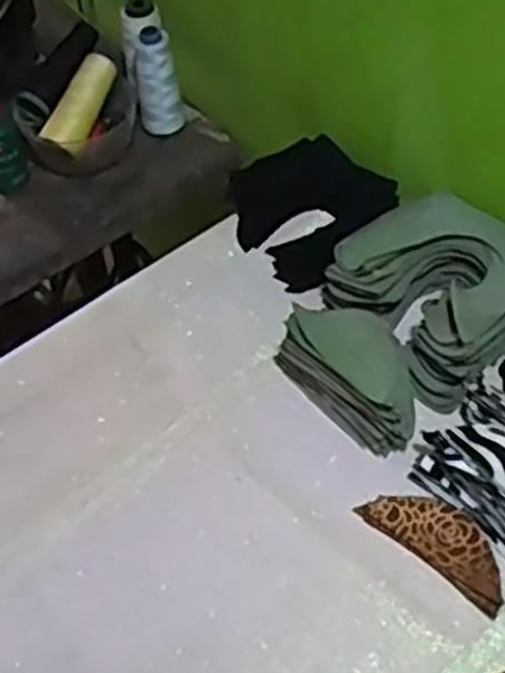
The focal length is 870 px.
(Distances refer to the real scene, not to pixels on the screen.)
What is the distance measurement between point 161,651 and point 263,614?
74 mm

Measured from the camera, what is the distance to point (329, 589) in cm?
61.6

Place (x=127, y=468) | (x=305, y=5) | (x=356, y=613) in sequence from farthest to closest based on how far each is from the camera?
(x=305, y=5)
(x=127, y=468)
(x=356, y=613)

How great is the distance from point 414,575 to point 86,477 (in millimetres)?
259

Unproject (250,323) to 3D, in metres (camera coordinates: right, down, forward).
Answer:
(-0.002, -0.012, 0.758)

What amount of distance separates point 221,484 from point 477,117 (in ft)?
1.169

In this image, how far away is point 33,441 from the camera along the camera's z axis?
702mm

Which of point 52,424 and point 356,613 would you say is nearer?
point 356,613

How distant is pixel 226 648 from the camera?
59.3 centimetres

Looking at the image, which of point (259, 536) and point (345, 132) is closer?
point (259, 536)

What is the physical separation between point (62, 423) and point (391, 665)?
316 millimetres

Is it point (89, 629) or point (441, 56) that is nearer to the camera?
point (89, 629)

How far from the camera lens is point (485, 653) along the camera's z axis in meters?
0.576

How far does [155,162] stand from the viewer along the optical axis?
916 millimetres

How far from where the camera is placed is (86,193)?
2.961 feet

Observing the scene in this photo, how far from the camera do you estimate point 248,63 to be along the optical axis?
37.29 inches

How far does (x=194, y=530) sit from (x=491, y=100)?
0.403 metres

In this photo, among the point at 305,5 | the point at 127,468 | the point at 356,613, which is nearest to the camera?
the point at 356,613

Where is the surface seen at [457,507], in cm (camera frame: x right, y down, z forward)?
(14.9, 12.5, 63.6)

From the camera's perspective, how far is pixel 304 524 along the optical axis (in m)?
0.647

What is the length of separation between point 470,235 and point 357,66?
18.8 centimetres

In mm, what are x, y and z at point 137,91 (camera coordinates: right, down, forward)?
(-123, -261, 927)

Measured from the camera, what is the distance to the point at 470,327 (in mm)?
672
